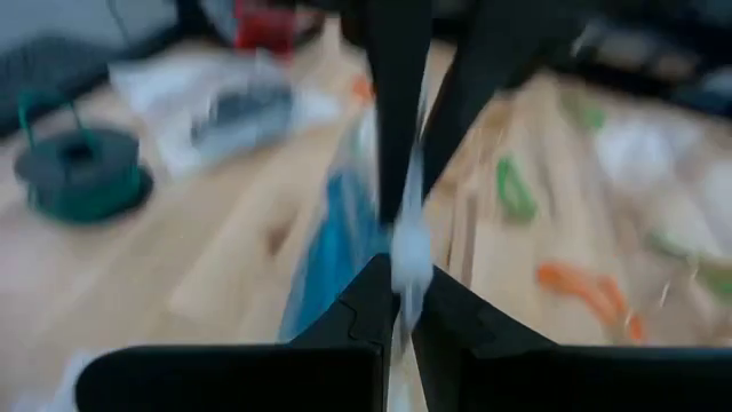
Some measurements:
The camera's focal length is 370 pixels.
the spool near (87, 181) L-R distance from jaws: 18.2 centimeters left.
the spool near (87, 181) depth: 22.3 centimeters.
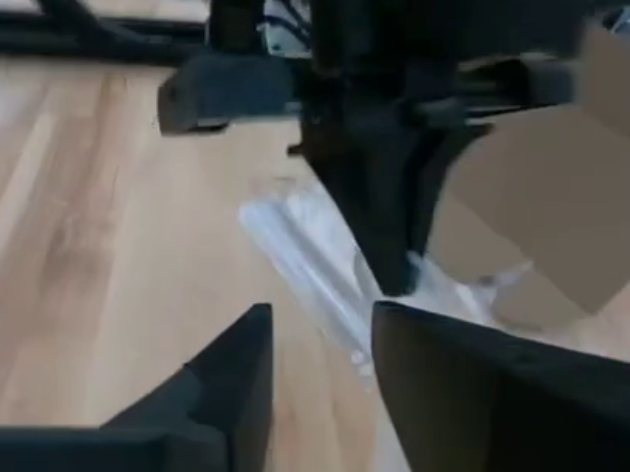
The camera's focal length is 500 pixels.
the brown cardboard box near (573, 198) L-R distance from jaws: 18.7 centimeters right.
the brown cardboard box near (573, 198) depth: 33.1 centimeters.
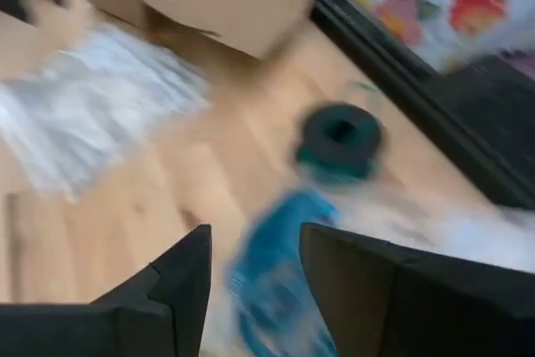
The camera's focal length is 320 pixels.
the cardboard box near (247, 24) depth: 32.6 centimeters.
